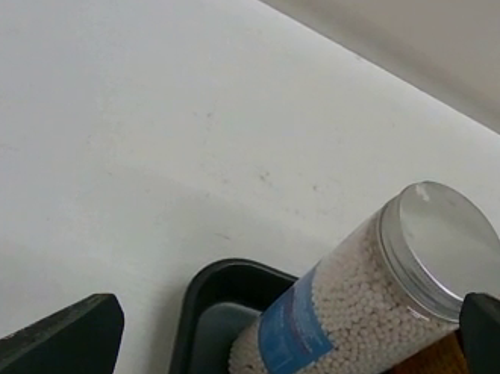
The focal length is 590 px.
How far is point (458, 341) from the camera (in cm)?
29.0
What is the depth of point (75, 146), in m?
0.342
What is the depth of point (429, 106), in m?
0.606
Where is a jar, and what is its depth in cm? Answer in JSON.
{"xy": [384, 294], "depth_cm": 22.9}
